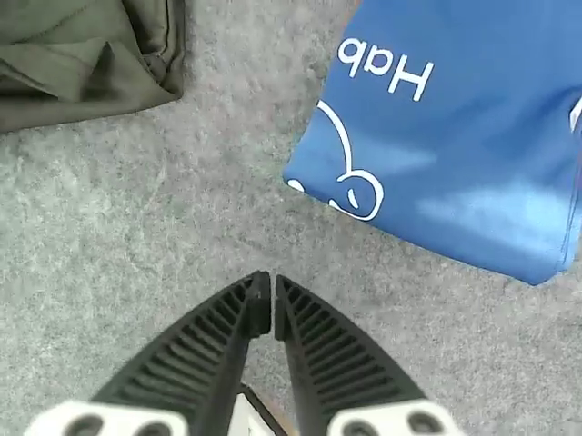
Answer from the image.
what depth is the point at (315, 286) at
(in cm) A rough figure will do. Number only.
27

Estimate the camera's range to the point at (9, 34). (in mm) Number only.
234

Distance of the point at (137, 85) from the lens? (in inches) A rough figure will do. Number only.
10

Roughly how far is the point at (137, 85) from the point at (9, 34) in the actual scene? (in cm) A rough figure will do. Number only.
8

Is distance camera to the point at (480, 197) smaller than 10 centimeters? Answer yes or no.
No.

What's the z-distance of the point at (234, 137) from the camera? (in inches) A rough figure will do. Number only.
10

